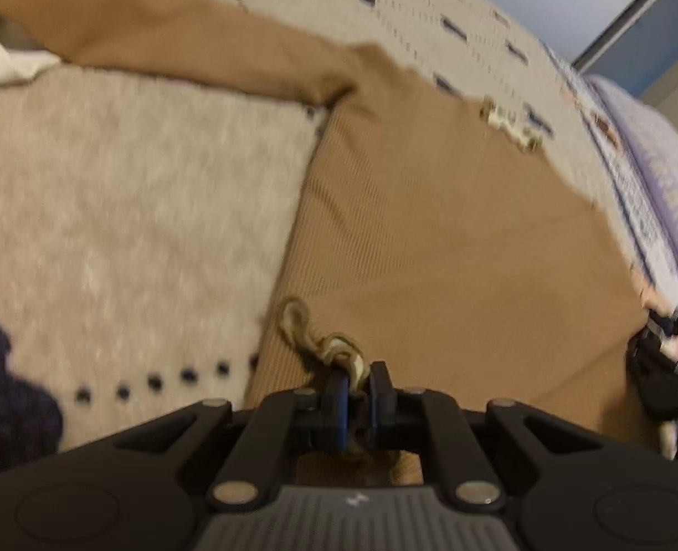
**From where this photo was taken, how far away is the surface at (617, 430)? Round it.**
About 24 cm.

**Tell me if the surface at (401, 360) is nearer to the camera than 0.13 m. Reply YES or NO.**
NO.

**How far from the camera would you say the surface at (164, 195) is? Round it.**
About 17 cm.

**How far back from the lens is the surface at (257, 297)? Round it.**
About 17 cm.

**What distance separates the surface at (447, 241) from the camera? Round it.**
About 24 cm.

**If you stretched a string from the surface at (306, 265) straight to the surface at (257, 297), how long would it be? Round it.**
About 3 cm.

